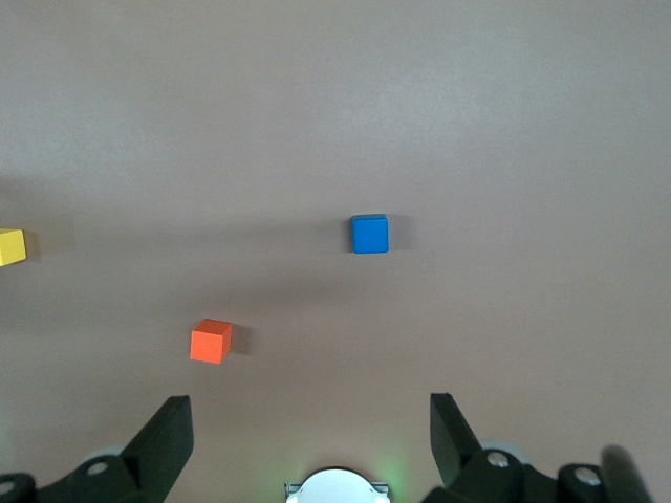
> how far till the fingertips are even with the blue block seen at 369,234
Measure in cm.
41.7
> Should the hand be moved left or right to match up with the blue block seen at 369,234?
right
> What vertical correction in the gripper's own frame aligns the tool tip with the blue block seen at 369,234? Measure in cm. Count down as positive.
-3.9
